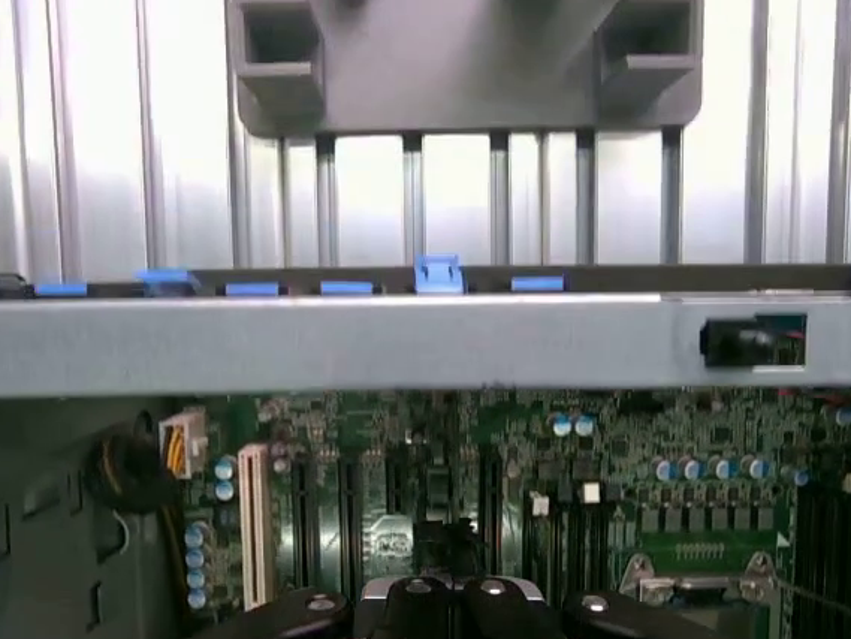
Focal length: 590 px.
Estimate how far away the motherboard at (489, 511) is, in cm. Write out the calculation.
Actual span ≈ 27.4 cm
Opposite edges: (185, 501), (797, 523)
Apparent span = √((797 − 185)² + (523 − 501)²) = 612 px
Distance from the camera = focal length × actual span / apparent span = 590 × 27.4 / 612 = 26.4 cm
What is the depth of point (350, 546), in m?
0.260
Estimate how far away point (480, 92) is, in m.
0.263
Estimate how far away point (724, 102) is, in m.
0.268
